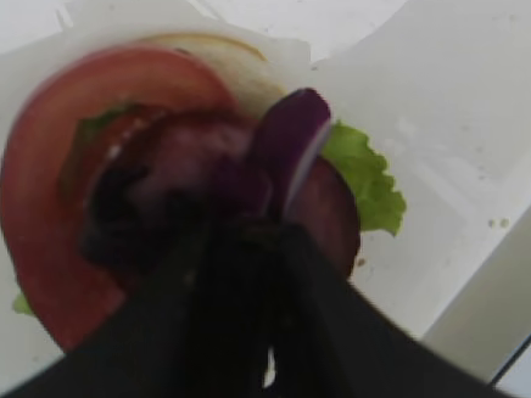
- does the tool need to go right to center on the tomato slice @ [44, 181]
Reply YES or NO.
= NO
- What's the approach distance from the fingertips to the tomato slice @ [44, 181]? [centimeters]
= 2.1
